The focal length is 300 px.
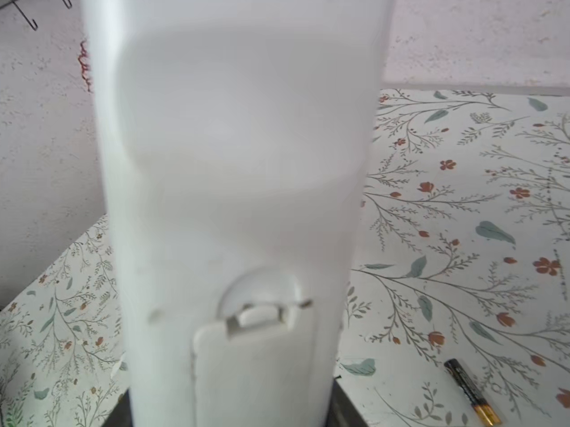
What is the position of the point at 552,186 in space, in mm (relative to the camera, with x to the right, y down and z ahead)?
(255, -24, 343)

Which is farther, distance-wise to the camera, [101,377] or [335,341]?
[101,377]

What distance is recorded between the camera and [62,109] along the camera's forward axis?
20.46 inches

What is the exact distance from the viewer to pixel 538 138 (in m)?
0.385

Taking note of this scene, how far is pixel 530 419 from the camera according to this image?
23.3cm

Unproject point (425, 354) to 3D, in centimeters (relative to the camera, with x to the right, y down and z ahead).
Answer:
(11.3, 11.1, 27.1)

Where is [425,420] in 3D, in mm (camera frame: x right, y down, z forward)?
(102, 145, 243)

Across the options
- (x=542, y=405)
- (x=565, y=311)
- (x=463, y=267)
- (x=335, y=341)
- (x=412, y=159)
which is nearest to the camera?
(x=335, y=341)

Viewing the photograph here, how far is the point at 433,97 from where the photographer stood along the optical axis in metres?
0.482

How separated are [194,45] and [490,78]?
0.565 meters

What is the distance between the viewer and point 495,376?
252 millimetres

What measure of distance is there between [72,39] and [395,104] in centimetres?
57.7

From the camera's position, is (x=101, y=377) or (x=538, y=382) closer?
(x=538, y=382)

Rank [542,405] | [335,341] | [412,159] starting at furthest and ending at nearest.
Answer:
[412,159], [542,405], [335,341]

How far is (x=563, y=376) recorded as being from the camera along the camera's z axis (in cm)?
24.5

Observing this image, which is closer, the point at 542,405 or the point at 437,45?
the point at 542,405

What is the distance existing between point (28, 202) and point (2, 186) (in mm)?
51

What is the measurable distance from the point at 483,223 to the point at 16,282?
0.778 m

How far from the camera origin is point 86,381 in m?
0.327

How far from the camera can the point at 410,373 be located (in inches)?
10.43

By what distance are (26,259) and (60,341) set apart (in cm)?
27.4

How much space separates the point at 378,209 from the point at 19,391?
51.8cm

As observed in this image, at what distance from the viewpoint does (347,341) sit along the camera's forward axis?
29.1cm
